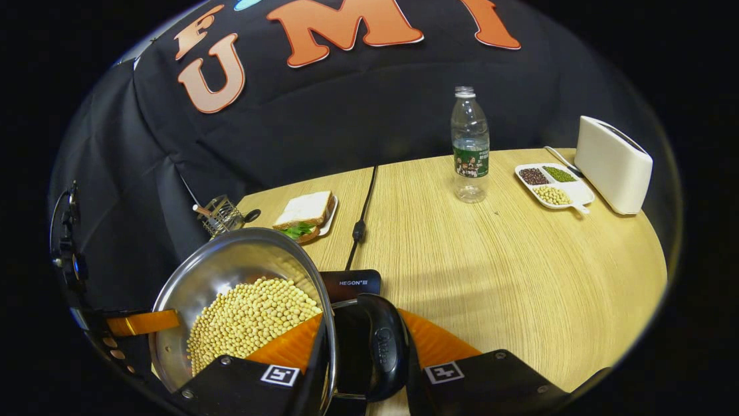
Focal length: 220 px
Which is more close to camera, the spot at pixel (x=198, y=152) or the spot at pixel (x=434, y=255)?
the spot at pixel (x=434, y=255)
Compute the depth of the spot at pixel (x=531, y=249) in camera coordinates. (Unit: centimetres)
23.9 cm
What's the z-distance of the spot at pixel (x=421, y=254) from the camera? (Unit: centimetres)
29.2 cm
Farther one, the spot at pixel (x=434, y=294) or the spot at pixel (x=494, y=104)?
the spot at pixel (x=494, y=104)
How far is the spot at pixel (x=524, y=134) from where the picture was taken? (Unit: centimetres)
48.5 cm
Say how far the spot at pixel (x=421, y=254) is from the spot at pixel (x=198, y=152). (Unit: centimetres)
79.8 cm
